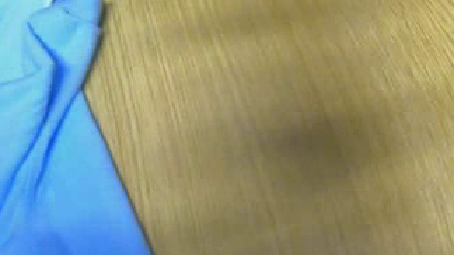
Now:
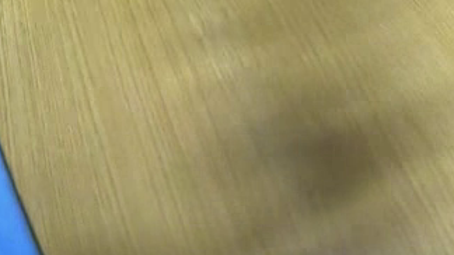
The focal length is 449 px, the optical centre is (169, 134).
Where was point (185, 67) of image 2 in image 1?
[369, 132]
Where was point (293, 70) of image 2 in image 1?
out of view
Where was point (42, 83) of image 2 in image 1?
[187, 122]
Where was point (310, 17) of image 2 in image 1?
out of view
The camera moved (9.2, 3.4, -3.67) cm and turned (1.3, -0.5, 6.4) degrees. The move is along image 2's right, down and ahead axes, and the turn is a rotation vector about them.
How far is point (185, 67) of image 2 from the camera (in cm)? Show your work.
Match in image 1: (369, 132)
Lens distortion: too large to triangulate
Depth by eye ≈ 24.4 cm
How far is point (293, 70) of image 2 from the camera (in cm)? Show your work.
Match in image 1: out of view, so can't triangulate
Depth by eye ≈ 22.2 cm
